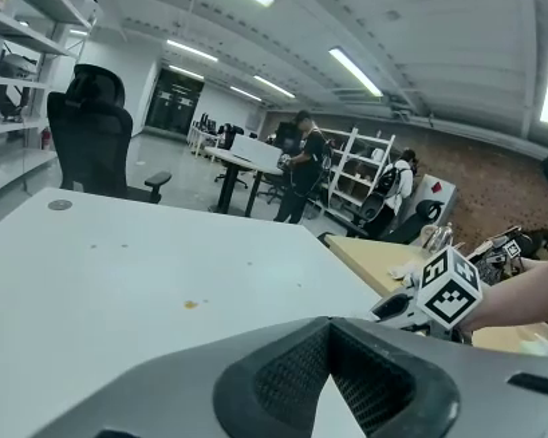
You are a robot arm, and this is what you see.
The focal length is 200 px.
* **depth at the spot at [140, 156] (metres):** 3.874
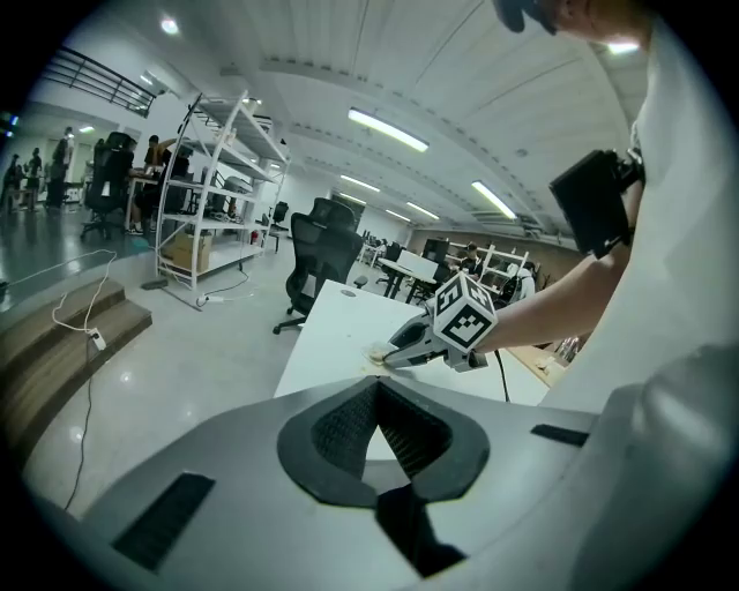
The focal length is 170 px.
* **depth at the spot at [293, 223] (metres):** 1.018
